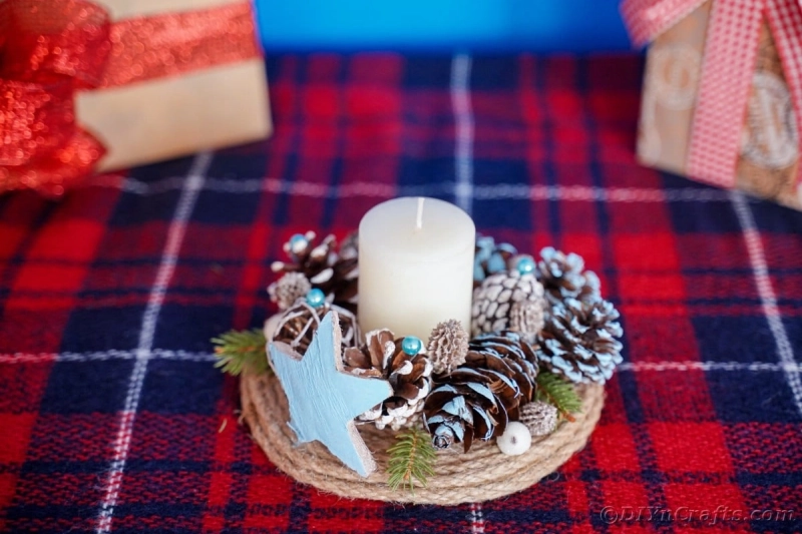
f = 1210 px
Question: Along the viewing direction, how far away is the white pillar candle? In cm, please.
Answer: 58.9 centimetres

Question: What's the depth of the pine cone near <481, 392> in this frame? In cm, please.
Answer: 58.8 centimetres

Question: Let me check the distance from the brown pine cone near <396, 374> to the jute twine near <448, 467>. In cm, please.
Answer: 5.9 centimetres

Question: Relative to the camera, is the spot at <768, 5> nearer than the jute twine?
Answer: No

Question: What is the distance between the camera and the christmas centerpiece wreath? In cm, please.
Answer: 58.8 centimetres

